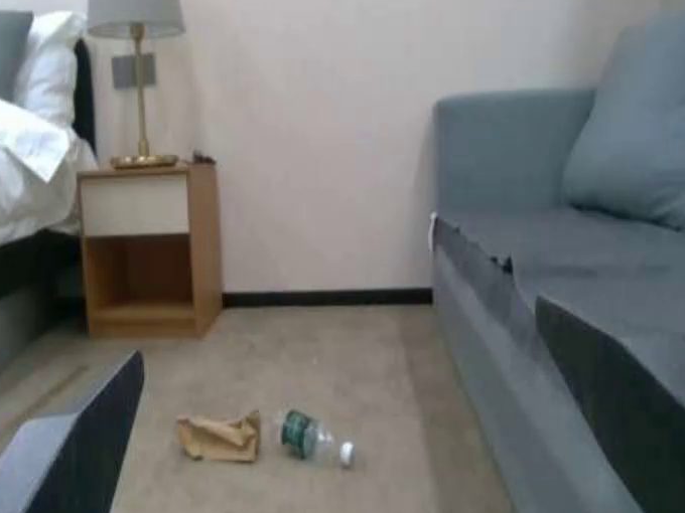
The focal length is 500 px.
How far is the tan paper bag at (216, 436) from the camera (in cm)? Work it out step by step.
Actual span ~ 16.9 cm
Opposite edges: (178, 436), (259, 436)
Span in pixels = 259 - 178 = 81 px
Depth = focal length * actual span / span in pixels = 500 * 16.9 / 81 = 104.3 cm
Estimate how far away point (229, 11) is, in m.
1.803
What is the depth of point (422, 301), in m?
1.853
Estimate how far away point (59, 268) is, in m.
1.668
